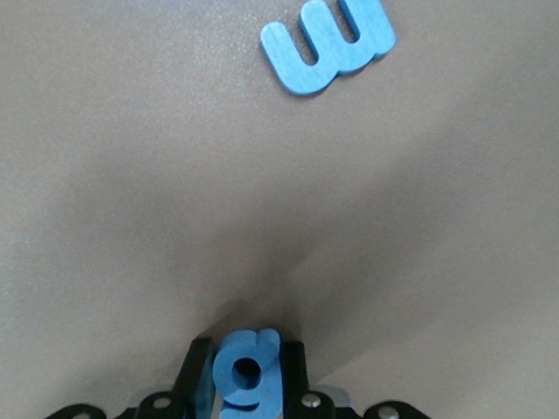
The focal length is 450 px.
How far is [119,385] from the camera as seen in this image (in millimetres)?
156

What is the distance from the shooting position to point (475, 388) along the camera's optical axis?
0.17 m

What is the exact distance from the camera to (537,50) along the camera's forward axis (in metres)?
0.14

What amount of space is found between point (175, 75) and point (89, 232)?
0.188 feet

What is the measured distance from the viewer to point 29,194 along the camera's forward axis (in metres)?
0.14

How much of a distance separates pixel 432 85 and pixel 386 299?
7.3 centimetres

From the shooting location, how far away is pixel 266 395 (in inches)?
5.80

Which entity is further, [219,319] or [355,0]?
[219,319]

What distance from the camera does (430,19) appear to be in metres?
0.14

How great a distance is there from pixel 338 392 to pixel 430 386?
0.111ft

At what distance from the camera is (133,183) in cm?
14.3

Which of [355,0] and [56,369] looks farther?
[56,369]

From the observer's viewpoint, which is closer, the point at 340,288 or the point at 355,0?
the point at 355,0

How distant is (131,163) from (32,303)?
0.06m

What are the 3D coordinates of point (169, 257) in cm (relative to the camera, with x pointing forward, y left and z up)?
(14.8, 3.6, -1.6)

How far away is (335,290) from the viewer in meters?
0.15

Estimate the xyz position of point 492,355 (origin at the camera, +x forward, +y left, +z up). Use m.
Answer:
(0.163, -0.077, -0.053)

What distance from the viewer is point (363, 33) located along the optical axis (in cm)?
13.2

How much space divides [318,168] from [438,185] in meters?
0.04

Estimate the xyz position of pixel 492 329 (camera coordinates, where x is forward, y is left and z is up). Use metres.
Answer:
(0.161, -0.076, -0.043)
